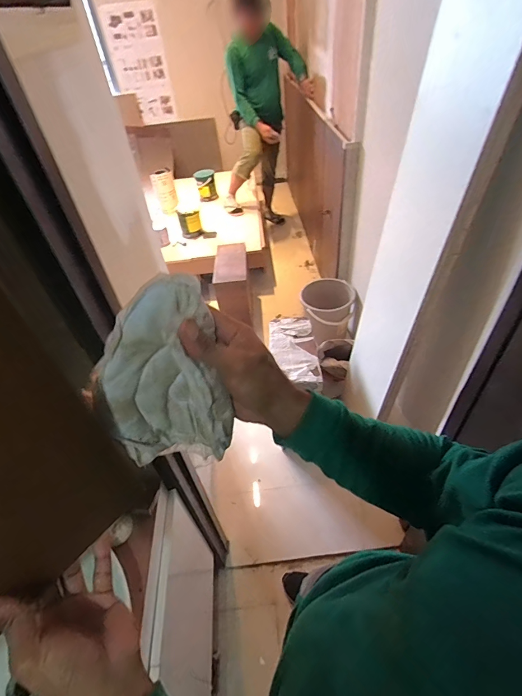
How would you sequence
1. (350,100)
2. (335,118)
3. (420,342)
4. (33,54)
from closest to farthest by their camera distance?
(33,54) → (420,342) → (350,100) → (335,118)

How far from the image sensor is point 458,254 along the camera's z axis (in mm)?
861

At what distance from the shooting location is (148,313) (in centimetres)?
32.9

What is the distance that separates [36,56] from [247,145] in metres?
2.067

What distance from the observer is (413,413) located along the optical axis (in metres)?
1.358

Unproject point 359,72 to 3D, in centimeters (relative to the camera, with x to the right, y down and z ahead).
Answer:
(39.3, -109.7, 141.4)

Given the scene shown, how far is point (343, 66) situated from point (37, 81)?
1413 millimetres

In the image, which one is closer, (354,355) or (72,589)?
(72,589)

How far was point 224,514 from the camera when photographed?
146.2 centimetres

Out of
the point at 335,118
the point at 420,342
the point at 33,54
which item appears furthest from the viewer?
the point at 335,118

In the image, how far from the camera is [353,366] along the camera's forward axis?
1.446m

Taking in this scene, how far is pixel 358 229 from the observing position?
5.590 feet

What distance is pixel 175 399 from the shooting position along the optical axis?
1.294 feet

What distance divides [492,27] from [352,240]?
1.150 m

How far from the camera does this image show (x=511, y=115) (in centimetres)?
66.4

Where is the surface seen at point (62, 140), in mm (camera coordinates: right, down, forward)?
(-387, -405, 694)

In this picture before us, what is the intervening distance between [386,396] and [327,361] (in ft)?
1.830

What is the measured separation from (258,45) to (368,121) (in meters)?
1.279

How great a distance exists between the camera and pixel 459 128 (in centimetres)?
73.4

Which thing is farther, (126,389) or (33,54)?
(33,54)

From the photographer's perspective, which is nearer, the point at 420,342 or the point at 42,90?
the point at 42,90

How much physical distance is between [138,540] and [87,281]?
21.10 inches

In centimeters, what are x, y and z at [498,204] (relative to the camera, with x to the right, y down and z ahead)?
(46.2, -27.9, 69.1)
